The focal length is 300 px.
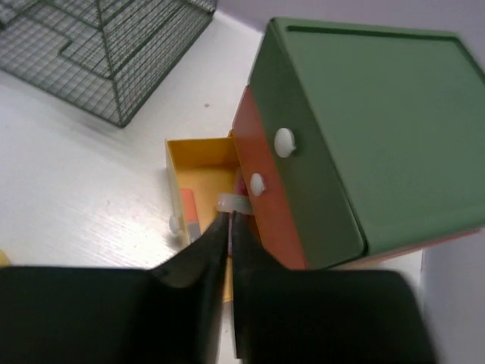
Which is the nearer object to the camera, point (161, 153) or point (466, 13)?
point (161, 153)

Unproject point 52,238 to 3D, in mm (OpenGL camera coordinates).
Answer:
(-206, -56, -318)

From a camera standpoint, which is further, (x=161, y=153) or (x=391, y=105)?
(x=161, y=153)

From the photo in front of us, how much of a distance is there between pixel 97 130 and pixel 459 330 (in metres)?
0.535

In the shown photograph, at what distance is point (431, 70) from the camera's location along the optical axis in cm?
25.0

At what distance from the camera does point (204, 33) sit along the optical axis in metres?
0.524

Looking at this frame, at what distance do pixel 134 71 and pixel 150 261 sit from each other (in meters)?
0.269

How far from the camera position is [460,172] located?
201 mm

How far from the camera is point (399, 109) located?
0.214m

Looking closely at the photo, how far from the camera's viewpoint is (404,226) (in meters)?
0.168

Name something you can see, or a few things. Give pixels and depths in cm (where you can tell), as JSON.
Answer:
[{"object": "orange stick", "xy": [188, 209]}, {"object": "green-topped drawer box", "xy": [363, 114], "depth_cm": 20.2}]

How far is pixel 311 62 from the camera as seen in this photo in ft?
0.694

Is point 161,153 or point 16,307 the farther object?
point 161,153

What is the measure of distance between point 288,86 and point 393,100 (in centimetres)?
7.8

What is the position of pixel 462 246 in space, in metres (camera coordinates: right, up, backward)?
(0.321, -0.087, -0.428)

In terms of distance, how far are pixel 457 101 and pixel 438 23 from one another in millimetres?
332

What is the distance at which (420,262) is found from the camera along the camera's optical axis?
0.436m

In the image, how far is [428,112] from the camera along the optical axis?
222 millimetres
